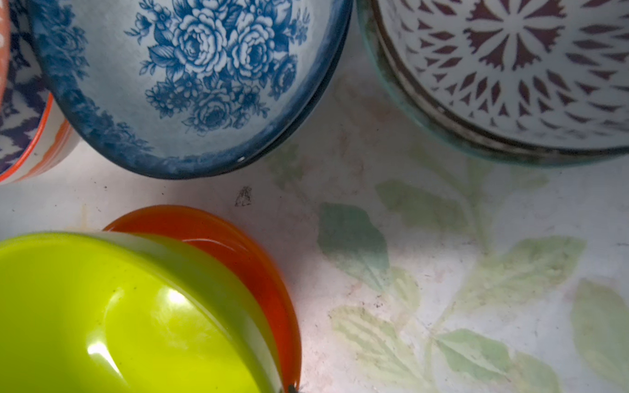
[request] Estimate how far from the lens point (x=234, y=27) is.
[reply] 14.9 centimetres
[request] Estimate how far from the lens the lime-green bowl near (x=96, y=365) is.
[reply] 11.3 centimetres
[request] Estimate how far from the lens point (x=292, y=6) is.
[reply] 13.9 centimetres
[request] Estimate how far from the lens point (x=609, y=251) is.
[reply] 16.0 centimetres
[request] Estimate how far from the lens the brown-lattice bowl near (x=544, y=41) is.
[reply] 14.0 centimetres
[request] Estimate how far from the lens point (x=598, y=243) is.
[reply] 16.1 centimetres
